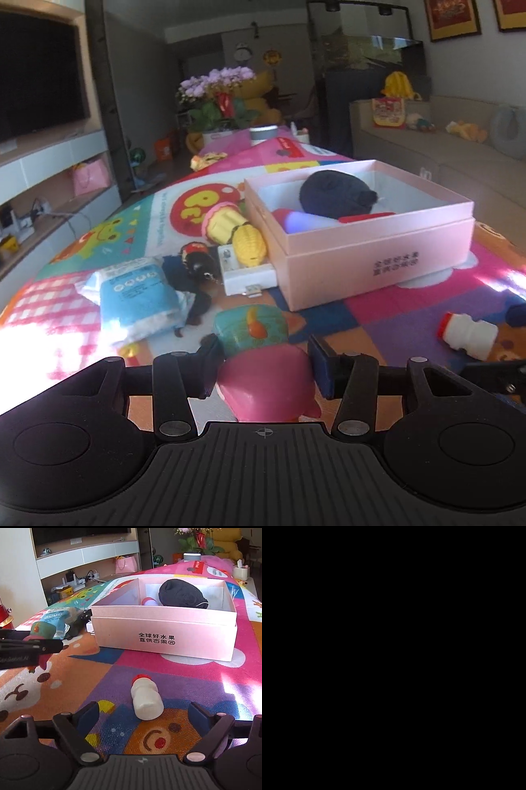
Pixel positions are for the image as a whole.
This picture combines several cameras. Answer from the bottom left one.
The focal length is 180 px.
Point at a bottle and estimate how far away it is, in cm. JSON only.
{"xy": [146, 698], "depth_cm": 15.2}
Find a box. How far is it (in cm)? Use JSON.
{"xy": [164, 629], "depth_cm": 22.0}
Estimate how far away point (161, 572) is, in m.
0.502
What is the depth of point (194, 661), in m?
0.224
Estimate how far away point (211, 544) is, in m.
1.146
